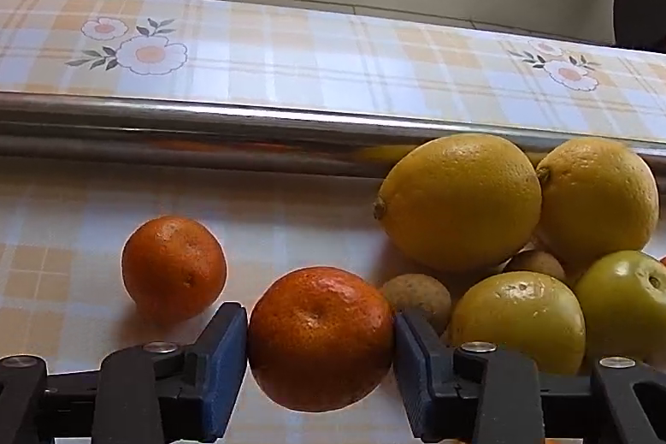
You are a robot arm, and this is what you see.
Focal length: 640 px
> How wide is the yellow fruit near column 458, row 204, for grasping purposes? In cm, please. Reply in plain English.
A grasp on the yellow fruit near column 458, row 204 requires a jaw opening of about 6.2 centimetres.
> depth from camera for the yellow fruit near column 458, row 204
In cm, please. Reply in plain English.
Looking through the camera, the yellow fruit near column 458, row 204 is about 22.7 centimetres away.
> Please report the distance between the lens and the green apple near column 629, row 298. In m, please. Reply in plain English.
Along the camera's viewing axis, the green apple near column 629, row 298 is 0.209 metres out.
